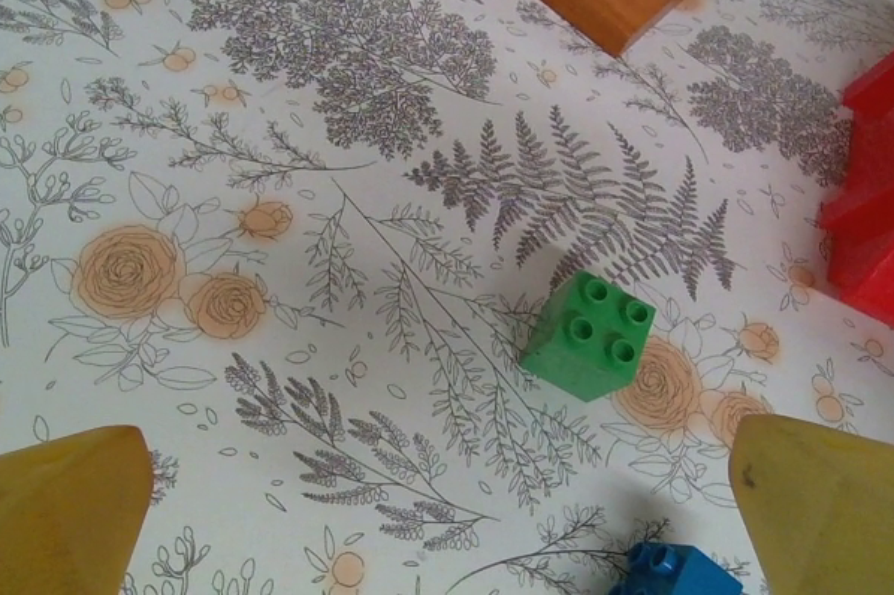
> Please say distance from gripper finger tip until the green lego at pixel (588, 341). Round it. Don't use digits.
Twelve centimetres.
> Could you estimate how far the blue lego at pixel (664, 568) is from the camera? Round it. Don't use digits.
Nineteen centimetres.
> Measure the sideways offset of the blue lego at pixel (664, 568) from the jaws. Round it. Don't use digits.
Right by seven centimetres.
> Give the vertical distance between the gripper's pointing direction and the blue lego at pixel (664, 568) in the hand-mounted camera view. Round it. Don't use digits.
Down by eleven centimetres.
